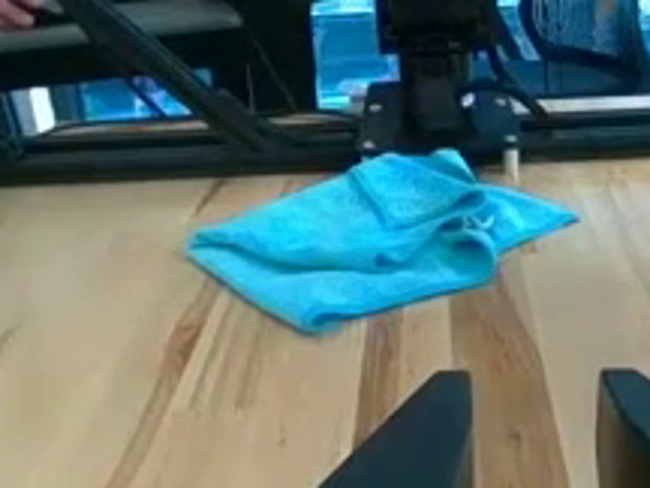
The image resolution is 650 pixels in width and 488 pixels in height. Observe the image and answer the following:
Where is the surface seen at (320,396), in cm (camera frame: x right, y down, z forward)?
(0.0, 7.2, 46.7)

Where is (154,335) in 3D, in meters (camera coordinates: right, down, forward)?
(-0.088, 0.049, 0.540)

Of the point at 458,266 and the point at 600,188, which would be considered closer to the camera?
the point at 458,266

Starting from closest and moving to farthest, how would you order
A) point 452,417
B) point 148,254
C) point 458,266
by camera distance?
point 452,417, point 458,266, point 148,254

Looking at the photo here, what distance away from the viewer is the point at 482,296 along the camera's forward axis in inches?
21.41

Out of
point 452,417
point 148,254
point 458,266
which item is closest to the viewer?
point 452,417

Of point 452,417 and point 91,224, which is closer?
point 452,417

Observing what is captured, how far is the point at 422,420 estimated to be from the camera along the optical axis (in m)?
0.09

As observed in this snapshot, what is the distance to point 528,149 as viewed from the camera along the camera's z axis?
0.76m

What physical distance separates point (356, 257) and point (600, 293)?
0.473 ft

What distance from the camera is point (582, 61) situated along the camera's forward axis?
2839mm

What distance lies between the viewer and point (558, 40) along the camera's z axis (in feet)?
9.50

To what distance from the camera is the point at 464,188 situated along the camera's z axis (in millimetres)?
644

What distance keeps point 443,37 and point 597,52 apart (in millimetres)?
2261

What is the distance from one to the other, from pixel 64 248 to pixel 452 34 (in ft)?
1.01

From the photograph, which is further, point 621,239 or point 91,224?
point 91,224

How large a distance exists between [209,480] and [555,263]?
0.26 meters

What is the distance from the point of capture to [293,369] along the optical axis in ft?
1.62

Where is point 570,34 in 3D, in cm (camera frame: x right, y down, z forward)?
(74.2, -62.9, 287.0)

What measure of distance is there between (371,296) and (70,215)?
0.28 metres

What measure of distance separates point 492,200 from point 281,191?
177mm

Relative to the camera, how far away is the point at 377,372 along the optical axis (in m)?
0.48

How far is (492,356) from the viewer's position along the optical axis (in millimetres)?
483
